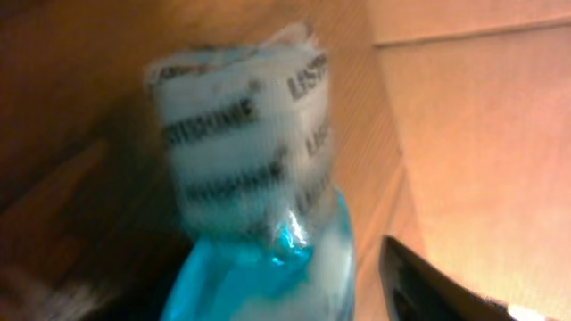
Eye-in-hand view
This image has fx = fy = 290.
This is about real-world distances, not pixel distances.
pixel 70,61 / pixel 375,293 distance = 10in
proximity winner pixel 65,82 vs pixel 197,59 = pixel 65,82
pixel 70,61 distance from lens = 3in
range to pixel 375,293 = 10in
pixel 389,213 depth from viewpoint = 10in
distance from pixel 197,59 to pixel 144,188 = 2in
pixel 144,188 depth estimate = 3in
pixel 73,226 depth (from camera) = 3in
